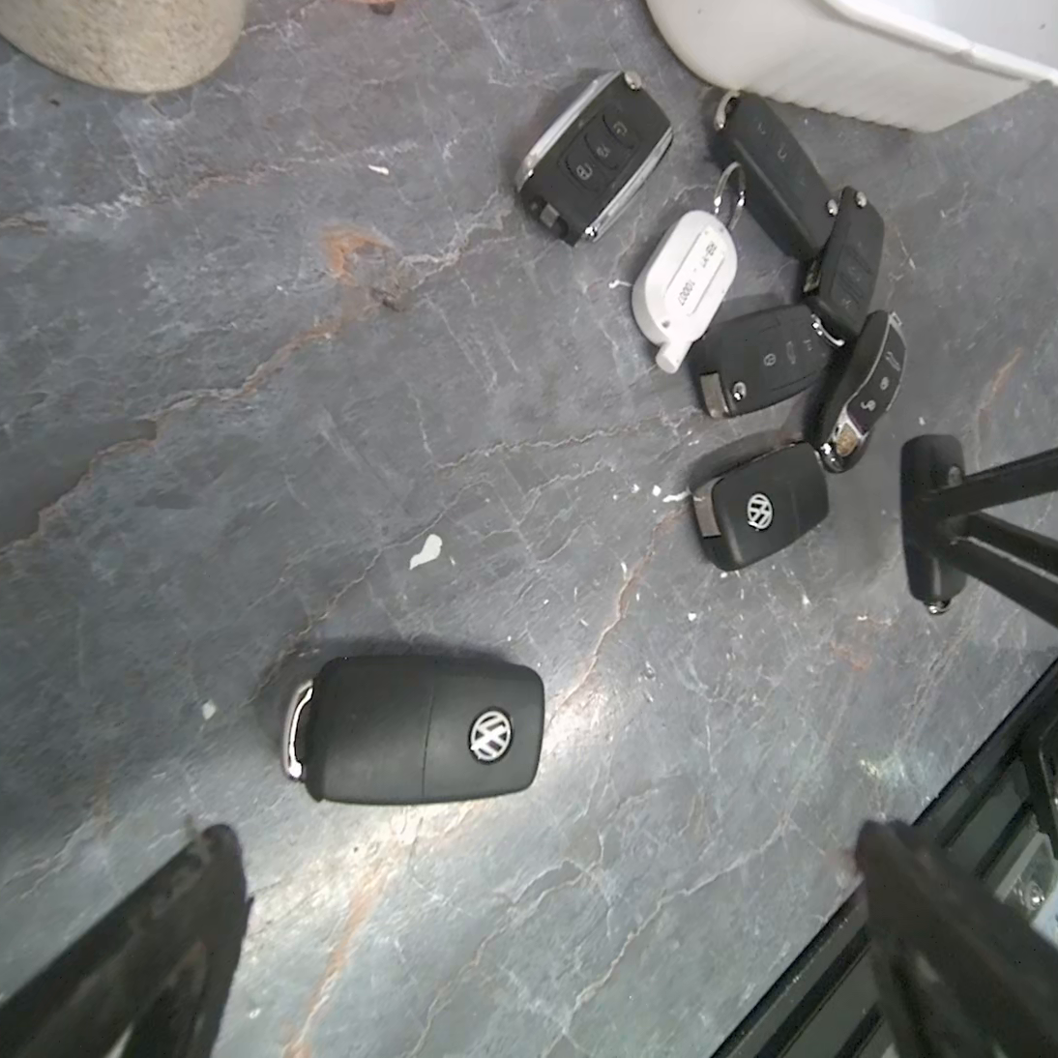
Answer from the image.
Depth comparison between the white tub seen at (902, 24) and the black car key seen at (406, 729): which is farther? Reply in plain English. As for the white tub seen at (902, 24) and the black car key seen at (406, 729), the farther away is the white tub.
Tell me the actual length of the black car key seen at (406, 729). Reply in plain English. The real-world length of the black car key seen at (406, 729) comes to approximately 66 mm.
Say how far the white tub seen at (902, 24) is from the black car key seen at (406, 729). Reply in plain English. The 3D distance between the white tub seen at (902, 24) and the black car key seen at (406, 729) comes to 267 mm.
